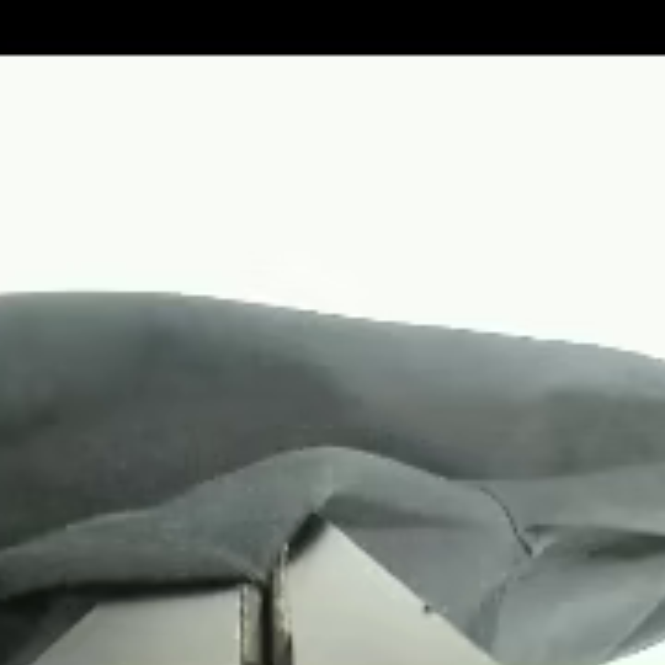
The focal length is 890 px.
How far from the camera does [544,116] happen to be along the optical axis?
0.999 ft

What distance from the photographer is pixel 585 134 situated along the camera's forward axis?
12.80 inches

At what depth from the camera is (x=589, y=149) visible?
0.330 m

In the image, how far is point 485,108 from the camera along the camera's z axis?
0.924ft

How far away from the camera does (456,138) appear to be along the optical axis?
27.6 centimetres

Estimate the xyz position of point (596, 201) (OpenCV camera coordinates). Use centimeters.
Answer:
(9.9, -4.9, 34.4)

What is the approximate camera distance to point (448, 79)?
0.265 metres

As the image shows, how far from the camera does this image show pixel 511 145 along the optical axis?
0.296m

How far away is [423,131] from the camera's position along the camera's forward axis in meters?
0.264

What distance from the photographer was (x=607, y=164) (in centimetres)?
34.2
